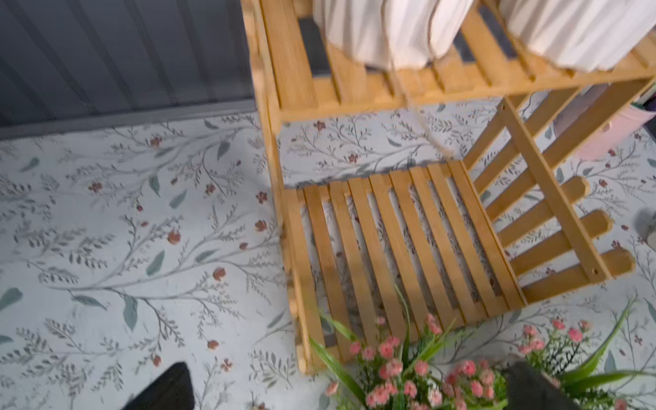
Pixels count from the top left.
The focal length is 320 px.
In this picture, how far from the camera is the point at <140, 185>?
Options: 9.7 inches | 17.7 inches | 5.4 inches
17.7 inches
How far away does the pink plants at <427, 406> sit from the point where this was shot?
Options: 13.5 inches | 9.1 inches
9.1 inches
Identify the one closer to the camera: the point at <38, 185> or the point at <406, 98>.
Options: the point at <38, 185> | the point at <406, 98>
the point at <406, 98>
Determine whether the point at <113, 144> is positioned farther from the camera than the point at <308, 260>.
Options: Yes | No
Yes
